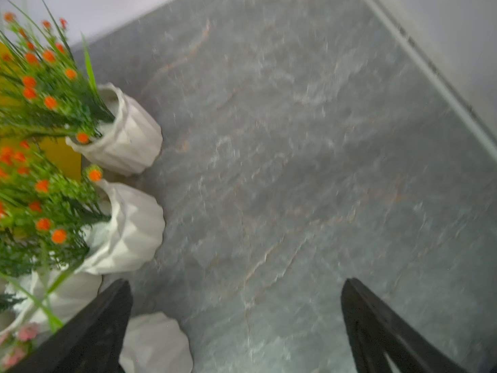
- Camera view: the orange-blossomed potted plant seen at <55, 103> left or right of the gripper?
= left
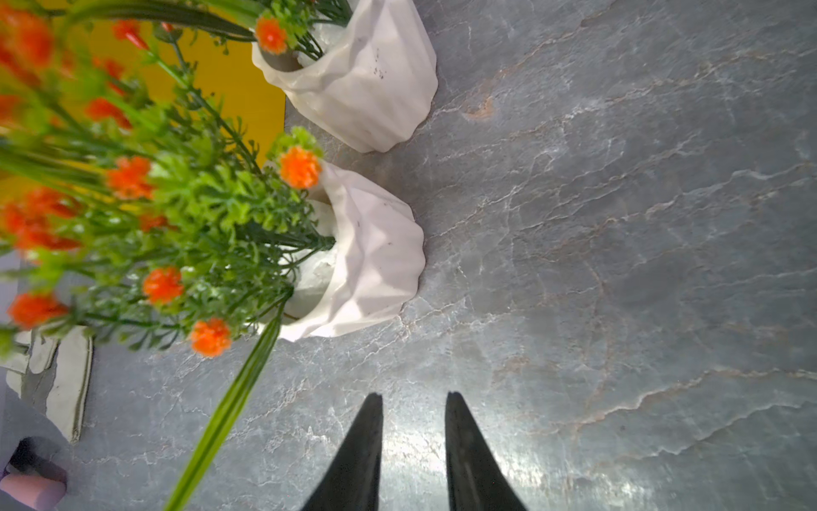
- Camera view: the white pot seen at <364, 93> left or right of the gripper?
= left
